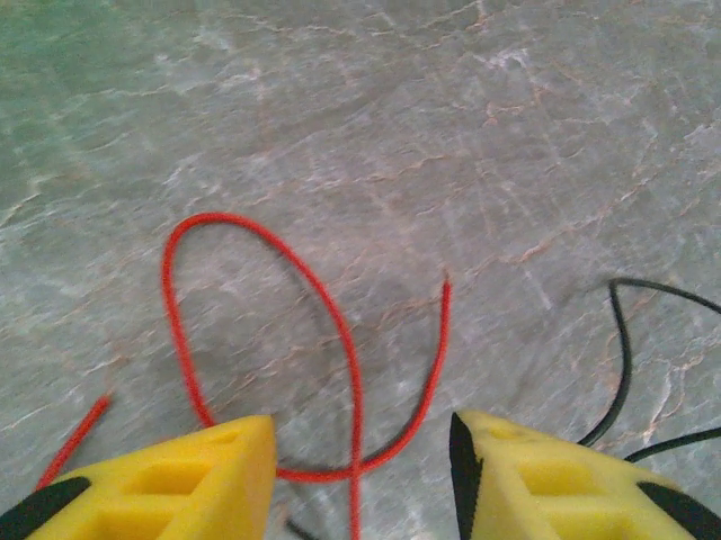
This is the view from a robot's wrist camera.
Which is at less depth: the point at [560, 25] or the point at [176, 349]?
the point at [176, 349]
Which is at less depth: the point at [266, 224] or the point at [524, 133]?
the point at [266, 224]
Which is at less depth: the point at [401, 236] or the point at [670, 317]?
the point at [401, 236]
Please tell me the depth of the point at [21, 204] as seen from the camera. (Unit: centimeters) A rough figure will do.
14 centimeters
What is the Euclidean distance between the point at [266, 224] and the point at [524, 133] (centimeters)? A rough figure will do.
13 centimeters
